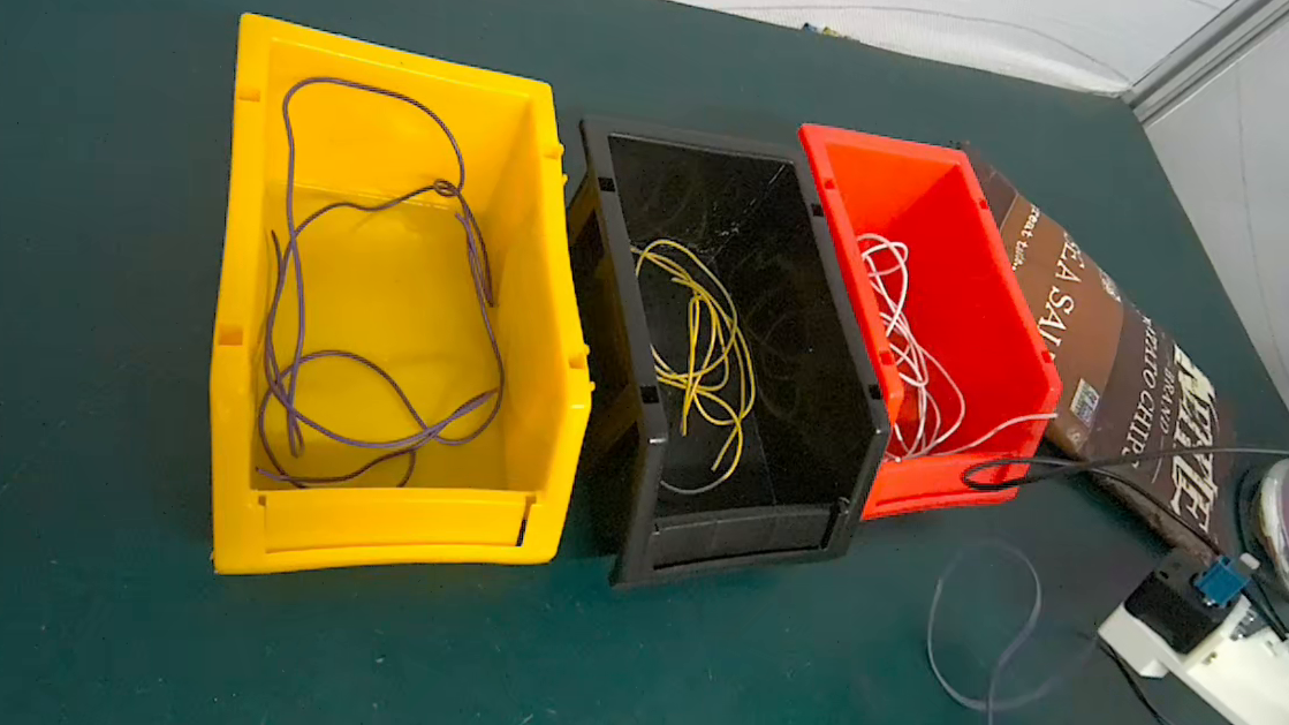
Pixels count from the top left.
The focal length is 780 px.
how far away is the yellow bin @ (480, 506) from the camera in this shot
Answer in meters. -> Depth: 0.281 m.
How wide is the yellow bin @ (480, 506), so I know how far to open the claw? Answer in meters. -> That'd be about 0.116 m.
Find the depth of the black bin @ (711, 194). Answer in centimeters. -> Roughly 38.3 cm from the viewpoint.
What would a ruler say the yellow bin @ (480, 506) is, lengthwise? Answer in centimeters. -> Around 18.2 cm long.
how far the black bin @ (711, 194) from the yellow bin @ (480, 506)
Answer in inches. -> Estimated: 7.6 in.
